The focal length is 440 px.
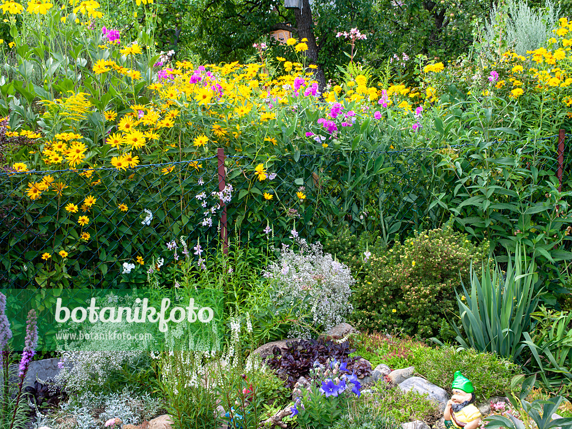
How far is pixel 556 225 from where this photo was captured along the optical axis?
3381mm

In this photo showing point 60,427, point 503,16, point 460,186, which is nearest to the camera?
point 60,427

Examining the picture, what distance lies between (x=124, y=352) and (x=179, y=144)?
155 cm

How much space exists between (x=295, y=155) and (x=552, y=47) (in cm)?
319

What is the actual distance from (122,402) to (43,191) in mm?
1479

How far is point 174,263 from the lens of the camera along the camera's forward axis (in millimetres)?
3295

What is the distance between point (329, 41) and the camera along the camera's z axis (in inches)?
391

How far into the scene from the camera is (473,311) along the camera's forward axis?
269 cm

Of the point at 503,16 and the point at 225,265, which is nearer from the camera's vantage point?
the point at 225,265

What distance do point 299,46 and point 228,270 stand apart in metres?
2.51

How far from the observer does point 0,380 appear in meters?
2.39

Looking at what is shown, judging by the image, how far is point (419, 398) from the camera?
86.0 inches

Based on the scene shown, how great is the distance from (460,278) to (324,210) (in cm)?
119

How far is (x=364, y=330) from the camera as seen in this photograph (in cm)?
321

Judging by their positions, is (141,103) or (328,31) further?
(328,31)

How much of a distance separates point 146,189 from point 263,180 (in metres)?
0.86

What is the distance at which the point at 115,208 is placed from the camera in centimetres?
316

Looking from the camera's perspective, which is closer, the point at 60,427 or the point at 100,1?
the point at 60,427

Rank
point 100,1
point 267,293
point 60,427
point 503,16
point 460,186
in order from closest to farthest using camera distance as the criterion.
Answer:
1. point 60,427
2. point 267,293
3. point 460,186
4. point 503,16
5. point 100,1

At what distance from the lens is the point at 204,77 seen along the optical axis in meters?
3.79

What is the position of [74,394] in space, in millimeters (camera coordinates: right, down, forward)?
(-1248, 1061, 2613)

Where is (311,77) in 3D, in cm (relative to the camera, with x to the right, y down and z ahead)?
(28, -150, 488)

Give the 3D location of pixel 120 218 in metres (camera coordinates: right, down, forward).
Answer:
(-1.17, 0.03, 3.14)
